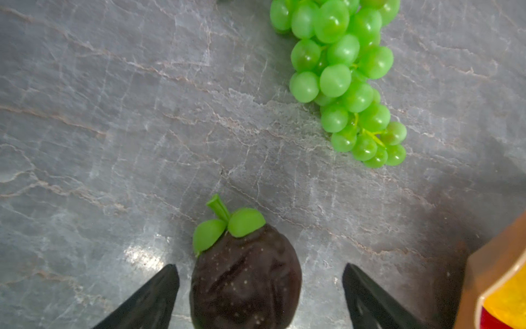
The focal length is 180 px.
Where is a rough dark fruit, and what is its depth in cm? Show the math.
Pixel: (247, 272)
Opposite edges: (192, 276), (301, 276)
Size in pixels = 301 - 192 = 109 px
Actual size: about 5.6 cm
Distance = focal length * actual size / size in pixels = 180 * 5.6 / 109 = 9.2 cm
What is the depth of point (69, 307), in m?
0.11
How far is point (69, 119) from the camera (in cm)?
11.5
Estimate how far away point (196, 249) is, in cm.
10.6
